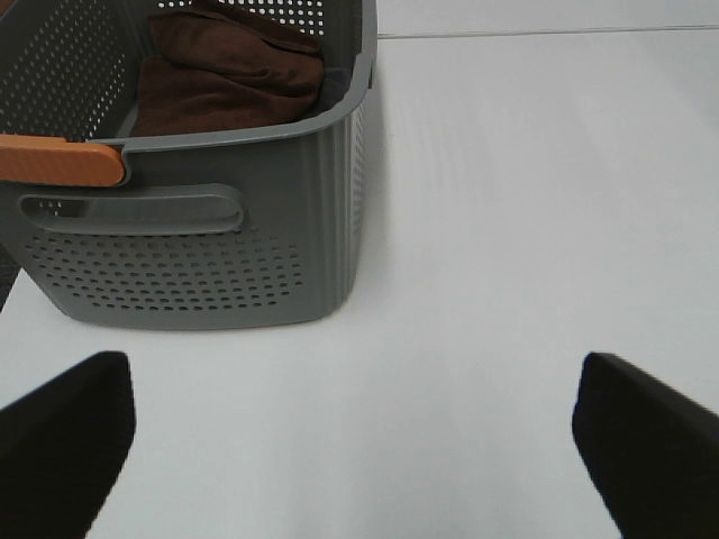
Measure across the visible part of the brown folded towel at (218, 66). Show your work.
True size: about 16.9 cm
Endpoints: (141, 71), (322, 61)
Apparent size = sqrt((322 - 141)^2 + (71 - 61)^2) = 181 px
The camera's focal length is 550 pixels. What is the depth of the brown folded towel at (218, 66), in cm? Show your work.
Depth = focal length * true size / apparent size = 550 * 16.9 / 181 = 51.4 cm
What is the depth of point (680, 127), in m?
0.503
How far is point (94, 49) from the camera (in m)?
0.464
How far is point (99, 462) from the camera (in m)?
0.106
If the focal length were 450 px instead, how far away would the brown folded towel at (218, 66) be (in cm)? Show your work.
Depth = focal length * true size / apparent size = 450 * 16.9 / 181 = 42.0 cm
